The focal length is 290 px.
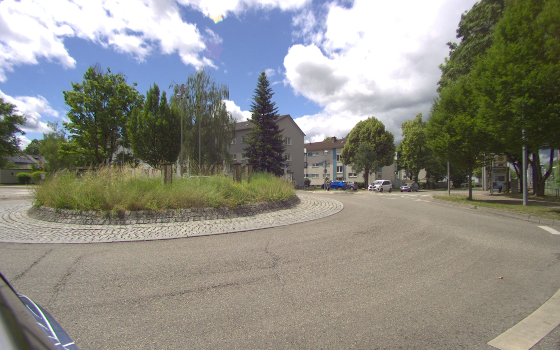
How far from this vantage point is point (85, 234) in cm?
809

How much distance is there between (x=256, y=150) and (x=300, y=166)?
17516 millimetres

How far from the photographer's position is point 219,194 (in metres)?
10.8

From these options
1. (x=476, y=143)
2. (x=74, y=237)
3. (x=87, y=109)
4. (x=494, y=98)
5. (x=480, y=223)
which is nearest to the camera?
(x=74, y=237)

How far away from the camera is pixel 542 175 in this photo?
1911cm

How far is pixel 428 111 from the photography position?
17990 mm

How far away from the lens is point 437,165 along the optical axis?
206 feet

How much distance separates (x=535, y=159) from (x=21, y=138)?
2754 inches

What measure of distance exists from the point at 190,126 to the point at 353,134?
32.4 m

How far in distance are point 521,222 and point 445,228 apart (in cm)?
358

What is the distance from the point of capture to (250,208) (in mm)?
10522

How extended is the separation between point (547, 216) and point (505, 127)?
3.32m

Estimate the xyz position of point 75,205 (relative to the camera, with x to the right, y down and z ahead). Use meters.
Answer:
(-6.39, 0.98, 9.28)

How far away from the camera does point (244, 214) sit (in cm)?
1012

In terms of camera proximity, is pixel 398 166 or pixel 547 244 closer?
pixel 547 244

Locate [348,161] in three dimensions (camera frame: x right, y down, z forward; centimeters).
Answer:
(1484, -256, 5925)

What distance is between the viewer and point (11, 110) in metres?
50.0

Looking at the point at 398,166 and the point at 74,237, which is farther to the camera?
the point at 398,166

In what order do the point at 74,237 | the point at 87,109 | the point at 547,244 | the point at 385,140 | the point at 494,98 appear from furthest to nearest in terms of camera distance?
1. the point at 385,140
2. the point at 87,109
3. the point at 494,98
4. the point at 74,237
5. the point at 547,244

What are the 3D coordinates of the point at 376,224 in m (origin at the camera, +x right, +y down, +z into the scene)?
(3.23, 1.55, 9.26)

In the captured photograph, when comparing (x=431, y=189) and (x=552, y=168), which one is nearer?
(x=552, y=168)

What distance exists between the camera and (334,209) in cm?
1279

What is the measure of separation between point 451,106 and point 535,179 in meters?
11.3
